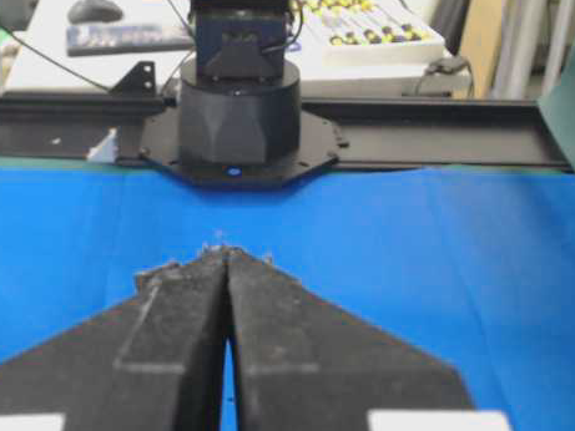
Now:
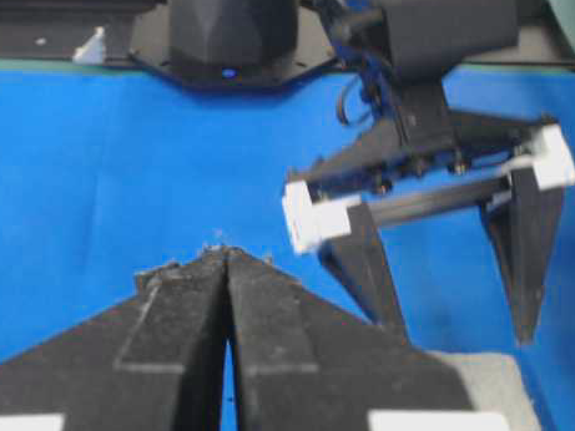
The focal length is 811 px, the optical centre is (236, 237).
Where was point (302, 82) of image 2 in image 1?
[304, 181]
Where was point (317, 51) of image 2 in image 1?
[318, 152]
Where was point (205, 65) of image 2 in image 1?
[212, 164]
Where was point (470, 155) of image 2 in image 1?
moved
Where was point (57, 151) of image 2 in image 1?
[70, 244]
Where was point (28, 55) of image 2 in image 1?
[44, 154]
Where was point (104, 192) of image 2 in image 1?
[114, 283]
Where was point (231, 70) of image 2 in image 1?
[237, 169]
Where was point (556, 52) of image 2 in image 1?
[546, 154]
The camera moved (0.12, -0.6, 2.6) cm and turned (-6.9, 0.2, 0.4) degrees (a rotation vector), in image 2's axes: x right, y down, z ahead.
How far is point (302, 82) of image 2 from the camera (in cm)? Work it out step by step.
Same point in image 1: (304, 181)
Lens distortion: small
Corrected for the turn = (304, 181) rotated by (6.9, -0.2, -0.4) degrees = (301, 81)
Shift in x = 301 - 302 = -1 px, too small to triangulate
Depth by eye ≈ 77.5 cm
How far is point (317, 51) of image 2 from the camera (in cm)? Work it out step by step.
Same point in image 1: (318, 152)
Lens distortion: small
Corrected for the turn = (318, 152) rotated by (6.9, -0.2, -0.4) degrees = (316, 51)
Shift in x = 316 - 317 = -1 px, too small to triangulate
Depth by eye ≈ 79.1 cm
